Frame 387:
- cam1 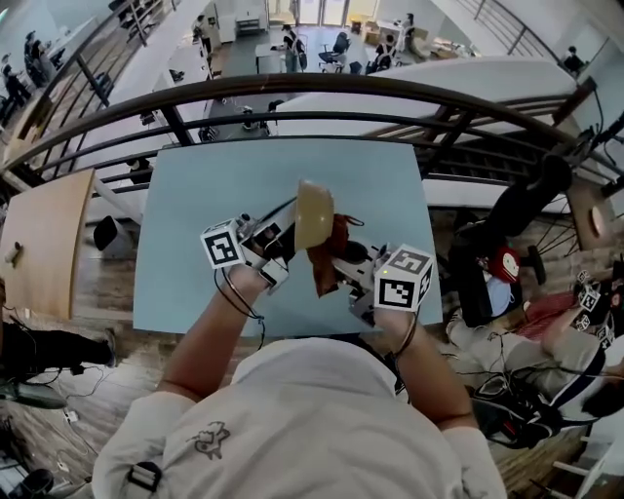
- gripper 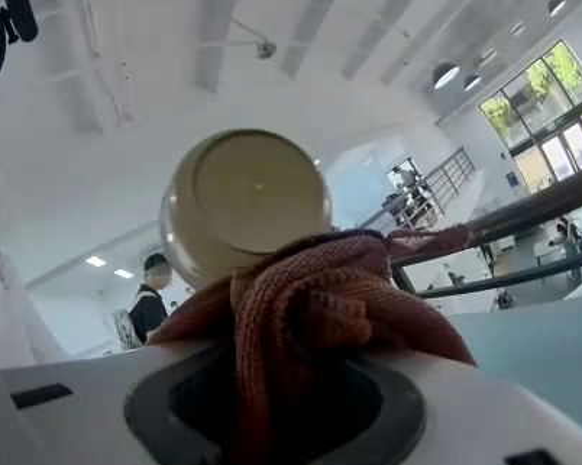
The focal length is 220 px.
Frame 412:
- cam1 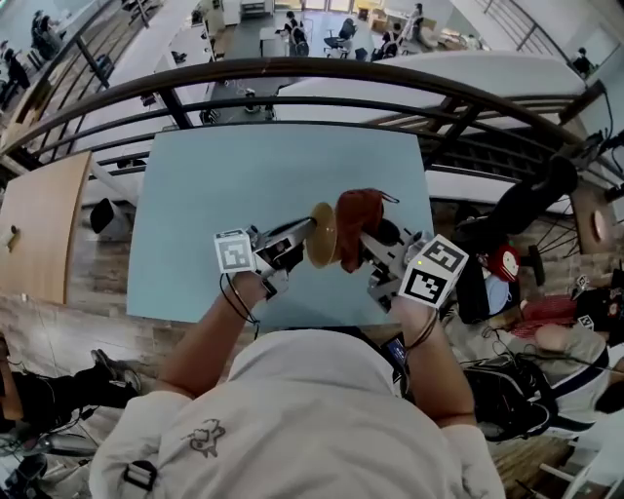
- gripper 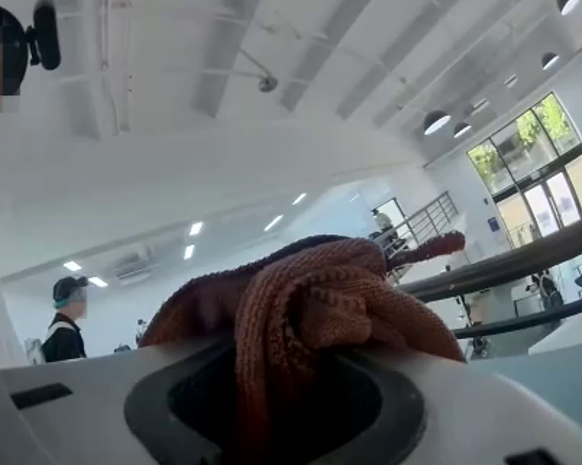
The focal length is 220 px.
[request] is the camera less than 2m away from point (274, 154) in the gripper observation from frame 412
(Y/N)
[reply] N.
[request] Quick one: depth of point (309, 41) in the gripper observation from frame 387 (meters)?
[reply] 2.44m.
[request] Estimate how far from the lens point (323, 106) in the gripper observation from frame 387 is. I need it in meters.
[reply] 3.43m.
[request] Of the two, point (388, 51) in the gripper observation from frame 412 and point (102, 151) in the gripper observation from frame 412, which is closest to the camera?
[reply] Point (102, 151) in the gripper observation from frame 412.
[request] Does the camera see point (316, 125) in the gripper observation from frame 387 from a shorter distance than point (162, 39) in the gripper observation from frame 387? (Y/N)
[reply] N.
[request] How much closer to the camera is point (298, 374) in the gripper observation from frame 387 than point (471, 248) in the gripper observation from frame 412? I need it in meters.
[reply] 5.48m.
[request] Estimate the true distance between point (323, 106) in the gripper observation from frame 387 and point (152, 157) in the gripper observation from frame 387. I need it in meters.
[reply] 2.82m.
